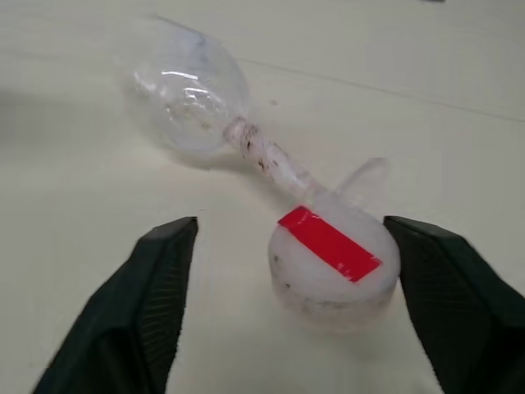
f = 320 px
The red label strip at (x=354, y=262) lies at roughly 8.2 centimeters from the camera.
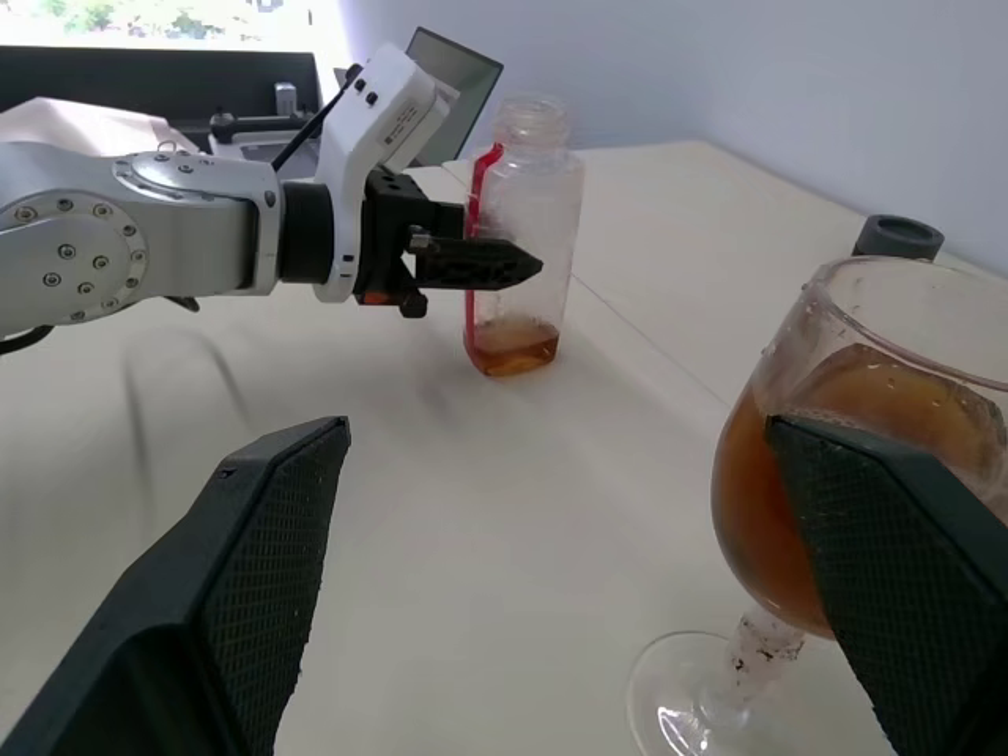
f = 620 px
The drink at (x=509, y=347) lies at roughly 37.5 centimeters from the camera.
